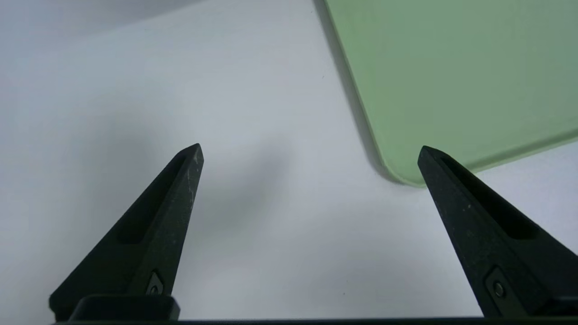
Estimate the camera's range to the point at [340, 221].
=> 24.6 cm.
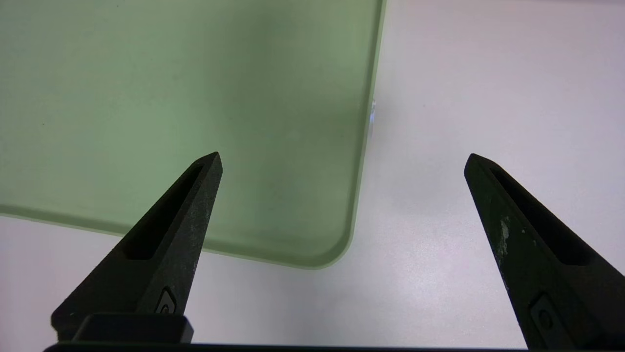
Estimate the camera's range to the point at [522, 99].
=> 24.3 cm.
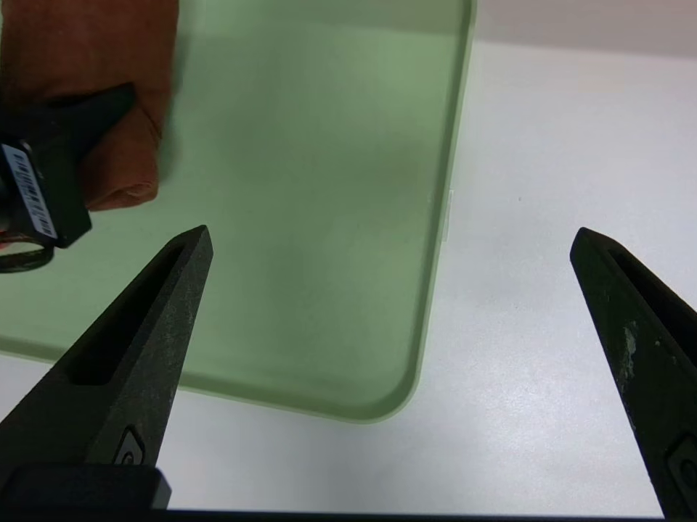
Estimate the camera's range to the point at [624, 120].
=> 26.1 cm.
